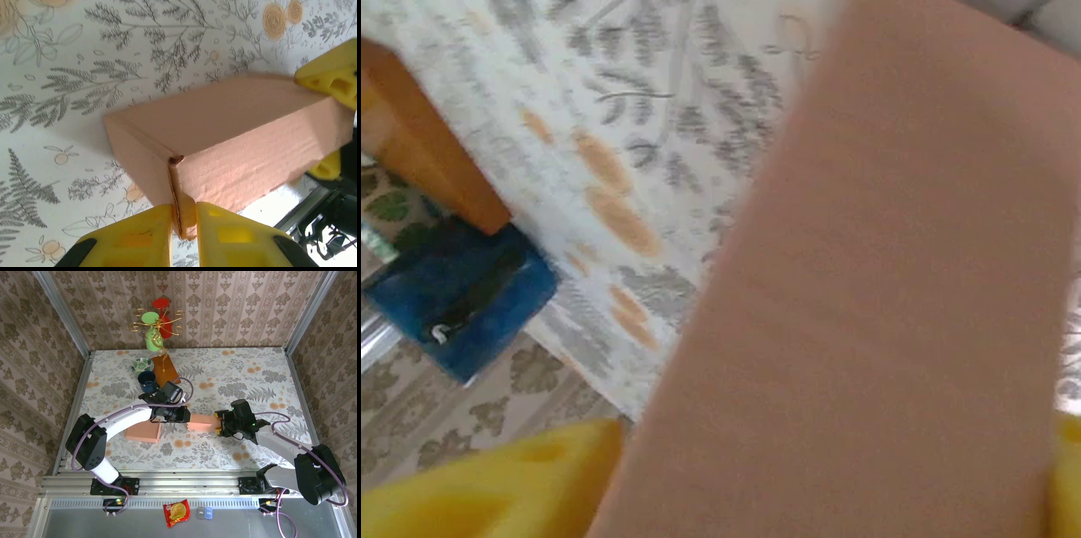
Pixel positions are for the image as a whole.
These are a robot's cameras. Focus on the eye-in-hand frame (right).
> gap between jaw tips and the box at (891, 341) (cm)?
around 2.8 centimeters
